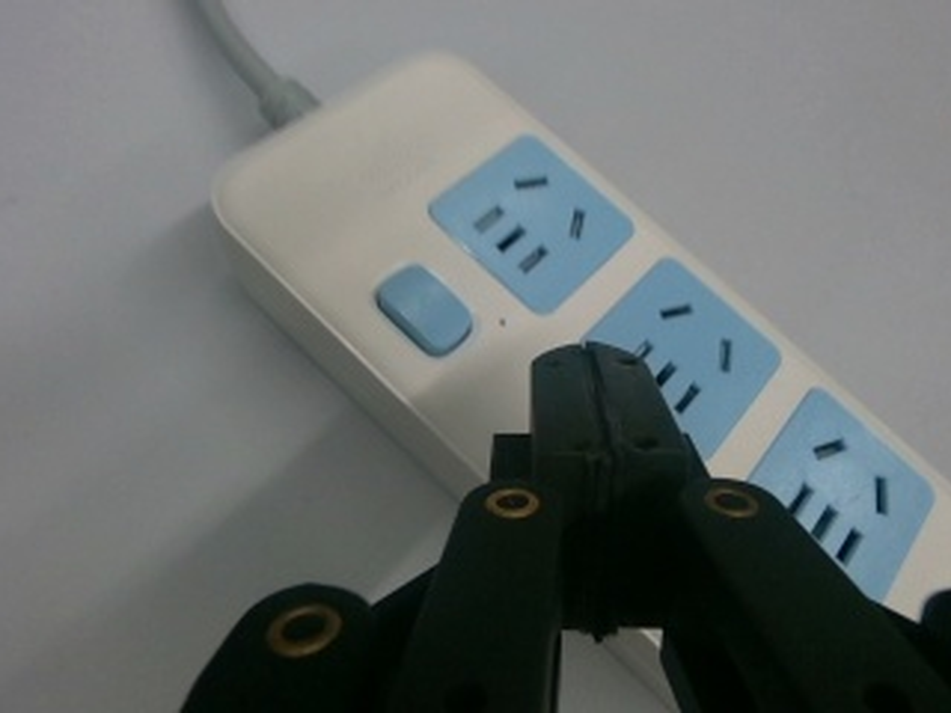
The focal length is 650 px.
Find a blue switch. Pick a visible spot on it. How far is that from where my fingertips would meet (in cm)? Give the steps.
Where the fingertips would meet: at (578, 399), depth ≈ 11.4 cm
Blue switch: at (423, 310), depth ≈ 12.3 cm
Forward = object depth - fingertip depth = 12.3 - 11.4 = 0.9 cm
Right of the fingertips ≈ -2.9 cm
Down from the fingertips ≈ -1.6 cm
Distance = sqrt(forward^2 + right^2 + down^2) = sqrt(0.9^2 + (-2.9)^2 + (-1.6)^2) = 3.4 cm
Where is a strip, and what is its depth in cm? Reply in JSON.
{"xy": [340, 191], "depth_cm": 13.0}
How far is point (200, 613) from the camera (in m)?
0.122
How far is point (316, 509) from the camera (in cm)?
13.4
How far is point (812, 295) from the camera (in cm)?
18.8
